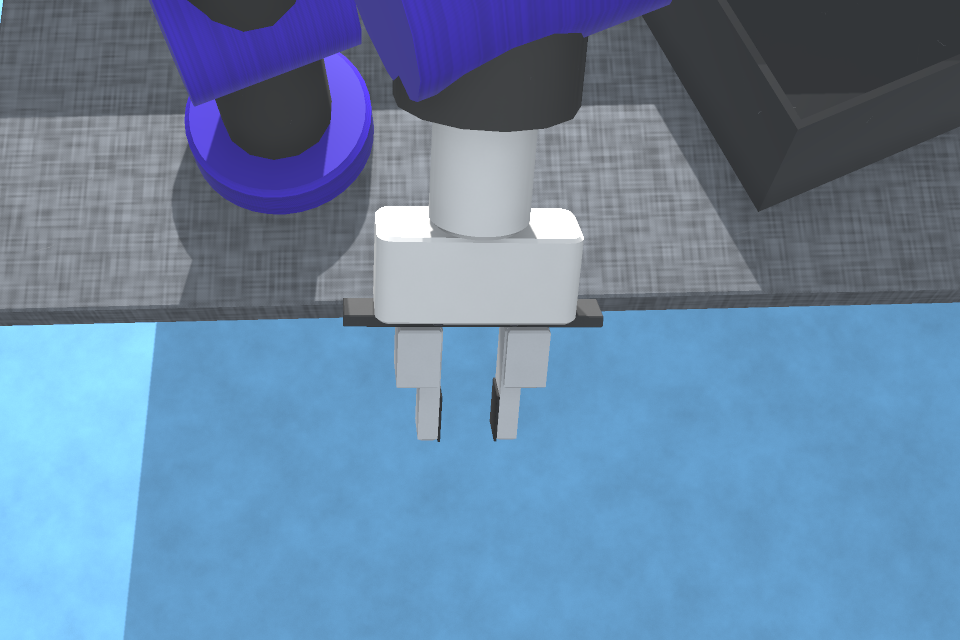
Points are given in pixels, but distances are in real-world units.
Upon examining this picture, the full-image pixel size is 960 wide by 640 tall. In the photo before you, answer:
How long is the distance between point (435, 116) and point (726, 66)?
43.5cm

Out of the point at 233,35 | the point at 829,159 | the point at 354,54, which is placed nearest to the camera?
the point at 233,35

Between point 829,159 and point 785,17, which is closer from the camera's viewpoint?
point 829,159

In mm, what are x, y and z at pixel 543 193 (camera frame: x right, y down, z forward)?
(47, -93, 935)

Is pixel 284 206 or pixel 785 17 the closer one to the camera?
pixel 284 206

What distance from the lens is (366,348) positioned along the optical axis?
159.9cm

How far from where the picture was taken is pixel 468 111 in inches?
19.56

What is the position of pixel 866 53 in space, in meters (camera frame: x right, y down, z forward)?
(0.297, -0.205, 0.978)

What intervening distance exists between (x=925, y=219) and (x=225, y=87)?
0.509 meters

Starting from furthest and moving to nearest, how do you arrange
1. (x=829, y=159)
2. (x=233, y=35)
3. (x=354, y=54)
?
(x=354, y=54), (x=829, y=159), (x=233, y=35)

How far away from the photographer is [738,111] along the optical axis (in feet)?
2.934

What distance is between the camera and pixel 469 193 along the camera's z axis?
531 mm

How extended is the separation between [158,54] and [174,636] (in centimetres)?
76.0

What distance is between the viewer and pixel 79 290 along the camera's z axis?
0.904 meters

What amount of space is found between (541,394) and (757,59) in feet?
2.602

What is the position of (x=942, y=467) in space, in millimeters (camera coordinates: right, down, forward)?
(562, 179, 1550)

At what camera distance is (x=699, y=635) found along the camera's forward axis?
147.5cm

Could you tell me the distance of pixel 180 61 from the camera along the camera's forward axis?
29.28 inches

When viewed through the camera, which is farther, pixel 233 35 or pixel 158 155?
pixel 158 155

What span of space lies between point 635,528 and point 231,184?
2.611ft

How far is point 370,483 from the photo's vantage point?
1536 mm

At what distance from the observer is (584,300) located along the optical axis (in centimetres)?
59.3

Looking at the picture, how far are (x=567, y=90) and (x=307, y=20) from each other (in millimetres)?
298
